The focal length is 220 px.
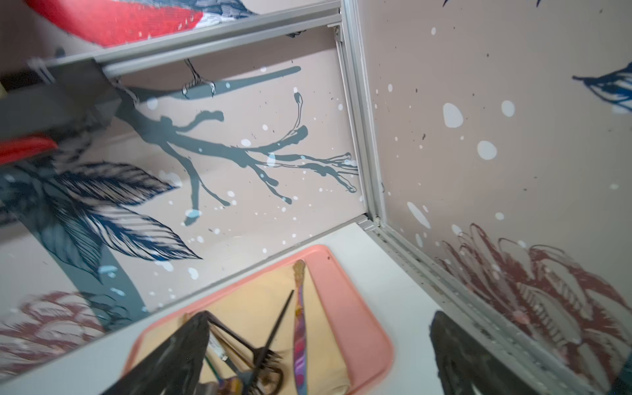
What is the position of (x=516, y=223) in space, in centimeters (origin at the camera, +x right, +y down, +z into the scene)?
(25.8, 3.4, 28.5)

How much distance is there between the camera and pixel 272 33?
38.9 cm

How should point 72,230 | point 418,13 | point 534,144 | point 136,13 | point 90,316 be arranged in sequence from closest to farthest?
point 534,144 → point 418,13 → point 136,13 → point 72,230 → point 90,316

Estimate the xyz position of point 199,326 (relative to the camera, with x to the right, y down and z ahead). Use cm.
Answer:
(-4.5, 4.7, 8.6)

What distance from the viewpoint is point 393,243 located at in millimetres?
492

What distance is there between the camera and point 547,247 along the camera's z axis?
26.0cm

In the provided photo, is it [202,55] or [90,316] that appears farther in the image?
[90,316]

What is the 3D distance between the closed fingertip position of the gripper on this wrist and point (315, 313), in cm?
29.0

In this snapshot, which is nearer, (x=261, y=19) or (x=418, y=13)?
(x=418, y=13)

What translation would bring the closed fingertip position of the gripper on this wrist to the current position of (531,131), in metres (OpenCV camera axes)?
(0.228, -0.114, 0.139)

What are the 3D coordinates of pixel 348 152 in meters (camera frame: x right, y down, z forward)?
(0.082, -0.101, 0.561)

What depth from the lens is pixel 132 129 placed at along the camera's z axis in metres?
0.402

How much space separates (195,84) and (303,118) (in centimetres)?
21.6

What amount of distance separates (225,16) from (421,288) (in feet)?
1.785

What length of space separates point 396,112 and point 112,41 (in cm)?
48.7

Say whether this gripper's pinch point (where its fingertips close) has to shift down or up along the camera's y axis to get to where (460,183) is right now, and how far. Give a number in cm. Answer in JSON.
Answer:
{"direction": "up", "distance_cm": 6.9}

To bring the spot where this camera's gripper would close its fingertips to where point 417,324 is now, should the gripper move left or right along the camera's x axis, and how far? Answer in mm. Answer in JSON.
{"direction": "right", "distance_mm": 143}

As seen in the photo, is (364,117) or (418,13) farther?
(364,117)

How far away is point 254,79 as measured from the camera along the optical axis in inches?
17.21

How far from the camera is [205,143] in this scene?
0.447m

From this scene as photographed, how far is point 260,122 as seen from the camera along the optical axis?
1.534 ft

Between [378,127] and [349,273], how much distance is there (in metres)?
0.294

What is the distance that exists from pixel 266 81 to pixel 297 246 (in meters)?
0.360

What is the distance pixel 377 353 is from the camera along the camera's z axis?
0.287m

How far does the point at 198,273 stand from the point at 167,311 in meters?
0.087

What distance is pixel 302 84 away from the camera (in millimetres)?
470

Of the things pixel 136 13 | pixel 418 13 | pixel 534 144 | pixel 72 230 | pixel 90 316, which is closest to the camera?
pixel 534 144
